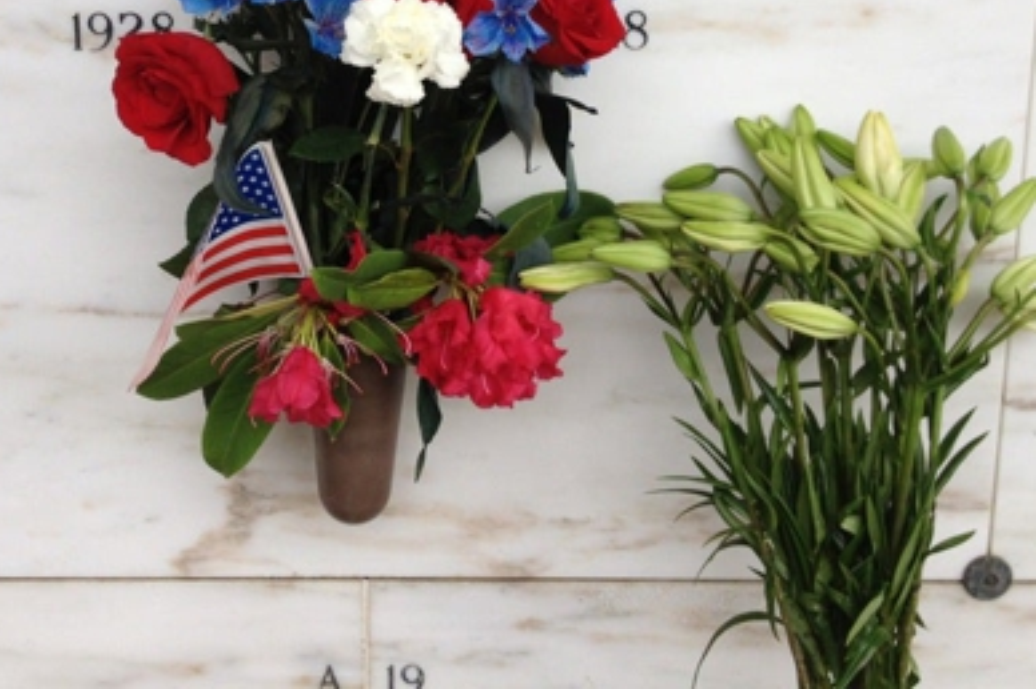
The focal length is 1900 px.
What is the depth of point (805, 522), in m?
1.17
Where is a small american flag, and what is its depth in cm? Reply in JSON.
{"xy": [238, 244], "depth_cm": 113.4}
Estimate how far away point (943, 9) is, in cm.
122.5
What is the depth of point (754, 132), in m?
1.21
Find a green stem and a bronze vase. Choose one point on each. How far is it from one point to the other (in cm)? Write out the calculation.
Green stem: at (404, 174), depth ≈ 113.8 cm
Bronze vase: at (361, 444), depth ≈ 120.2 cm
Difference across the image ≈ 17.4 cm
Depth difference = 120.2 - 113.8 = 6.4 cm
Distance = √(difference across the image² + depth difference²) = √(17.4² + 6.4²) = 18.5 cm
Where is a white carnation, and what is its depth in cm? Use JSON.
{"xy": [404, 44], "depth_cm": 104.4}
